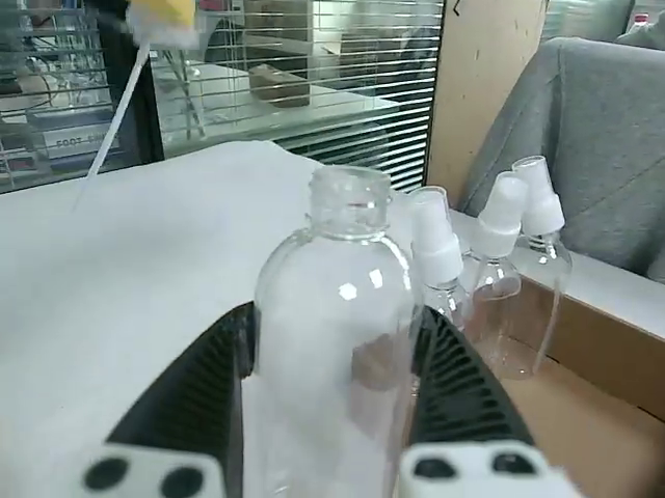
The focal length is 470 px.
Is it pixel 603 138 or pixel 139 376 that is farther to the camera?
pixel 603 138

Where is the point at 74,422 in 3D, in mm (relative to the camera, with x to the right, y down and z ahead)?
(-161, 105, 283)

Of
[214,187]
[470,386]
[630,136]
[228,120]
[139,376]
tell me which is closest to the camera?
[470,386]

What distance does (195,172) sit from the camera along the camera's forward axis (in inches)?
25.25

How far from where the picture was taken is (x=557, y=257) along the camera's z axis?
28.1 centimetres

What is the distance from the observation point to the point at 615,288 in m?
0.42

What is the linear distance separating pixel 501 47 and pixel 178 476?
1.22 metres

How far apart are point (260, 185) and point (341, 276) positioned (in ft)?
1.70

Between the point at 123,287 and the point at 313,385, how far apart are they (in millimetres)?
333

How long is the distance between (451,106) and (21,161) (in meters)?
0.85

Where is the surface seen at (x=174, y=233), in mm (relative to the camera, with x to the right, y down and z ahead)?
(-175, -16, 491)

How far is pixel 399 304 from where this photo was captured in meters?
0.12

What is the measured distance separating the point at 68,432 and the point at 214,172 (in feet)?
1.40

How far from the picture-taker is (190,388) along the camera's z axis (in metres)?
0.10

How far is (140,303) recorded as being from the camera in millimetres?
386

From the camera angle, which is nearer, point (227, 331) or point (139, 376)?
point (227, 331)

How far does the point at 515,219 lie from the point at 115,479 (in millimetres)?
221

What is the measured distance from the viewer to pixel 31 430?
0.902 ft

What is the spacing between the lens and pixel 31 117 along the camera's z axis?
0.68m

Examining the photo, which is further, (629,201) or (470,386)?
(629,201)

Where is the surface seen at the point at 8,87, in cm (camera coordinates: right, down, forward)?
(-46.2, -22.4, 64.7)

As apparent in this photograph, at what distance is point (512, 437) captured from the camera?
0.274 feet

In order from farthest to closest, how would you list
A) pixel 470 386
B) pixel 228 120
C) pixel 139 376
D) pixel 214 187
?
pixel 228 120, pixel 214 187, pixel 139 376, pixel 470 386
